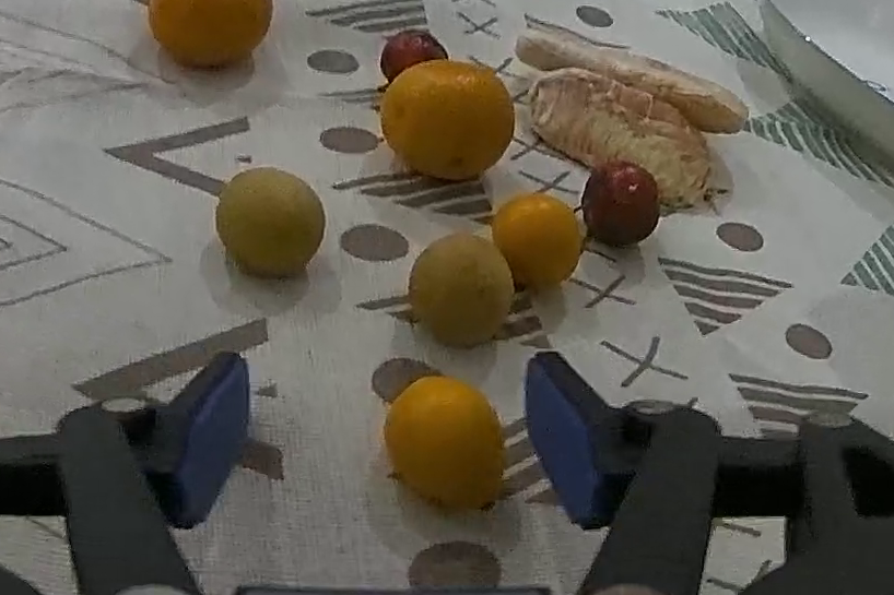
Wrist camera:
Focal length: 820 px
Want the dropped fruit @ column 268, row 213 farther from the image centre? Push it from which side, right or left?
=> Right
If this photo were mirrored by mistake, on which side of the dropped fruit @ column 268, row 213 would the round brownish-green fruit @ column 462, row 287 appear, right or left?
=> Left
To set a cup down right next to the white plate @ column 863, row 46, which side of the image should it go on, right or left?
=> Right
